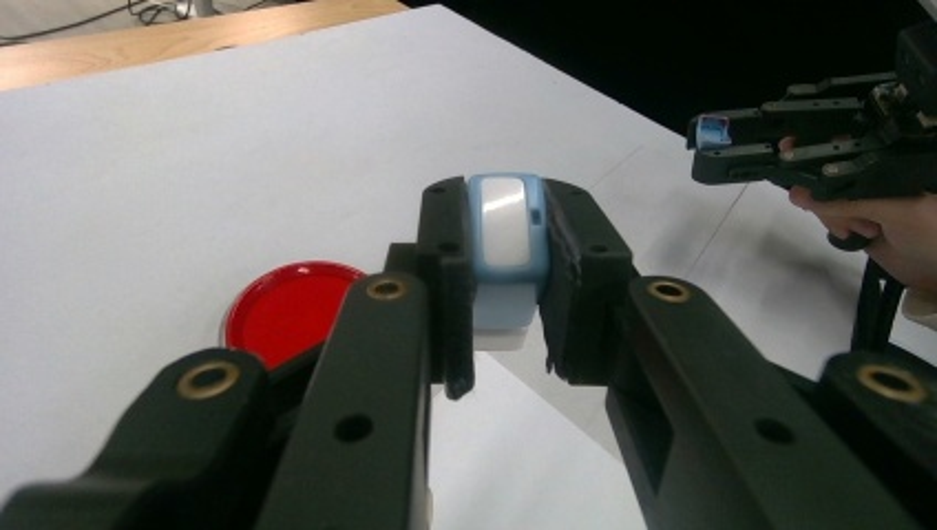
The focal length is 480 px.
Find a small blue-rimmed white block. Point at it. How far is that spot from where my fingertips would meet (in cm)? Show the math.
Where the fingertips would meet: pixel (489, 244), depth ~ 10.8 cm
Small blue-rimmed white block: pixel (504, 193), depth ~ 10.5 cm
Ahead = object depth - fingertip depth = 10.5 - 10.8 = -0.3 cm
Right of the fingertips ~ 0.3 cm
Down from the fingertips ~ -1.1 cm
Distance = sqrt(ahead**2 + right**2 + down**2) = sqrt((-0.3)**2 + 0.3**2 + (-1.1)**2) = 1.2 cm
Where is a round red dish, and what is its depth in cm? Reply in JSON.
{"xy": [283, 310], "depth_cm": 21.8}
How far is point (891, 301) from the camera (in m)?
0.326
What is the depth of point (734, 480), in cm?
4.8
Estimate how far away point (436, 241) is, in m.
0.089
